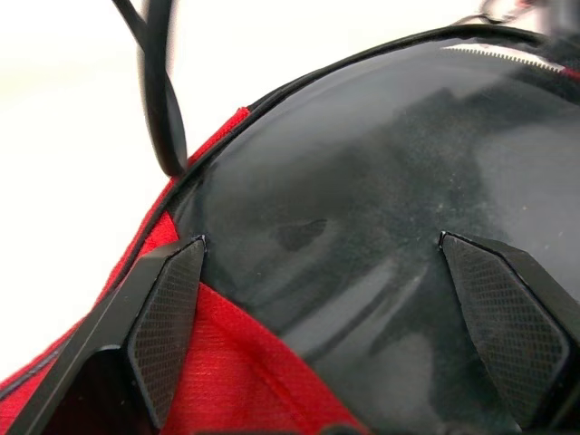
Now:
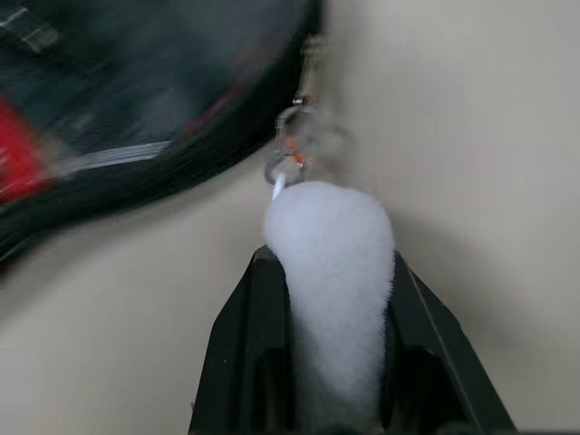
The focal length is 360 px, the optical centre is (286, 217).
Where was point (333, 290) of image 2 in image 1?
out of view
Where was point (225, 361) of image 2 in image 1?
on the gripper
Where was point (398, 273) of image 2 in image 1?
on the gripper
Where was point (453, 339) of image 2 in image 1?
on the gripper
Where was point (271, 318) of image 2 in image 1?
on the gripper
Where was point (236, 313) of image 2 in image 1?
on the gripper
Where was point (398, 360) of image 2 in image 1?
on the gripper
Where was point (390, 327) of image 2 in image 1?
on the gripper
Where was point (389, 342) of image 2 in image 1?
on the gripper
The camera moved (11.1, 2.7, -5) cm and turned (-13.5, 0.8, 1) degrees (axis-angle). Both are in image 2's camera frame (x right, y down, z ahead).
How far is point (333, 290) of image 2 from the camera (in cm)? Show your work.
In image 1: out of view, so can't triangulate
Estimated depth ≈ 6.5 cm
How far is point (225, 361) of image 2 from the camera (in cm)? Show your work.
In image 1: it moves with the camera, so can't triangulate
Estimated depth ≈ 5.8 cm
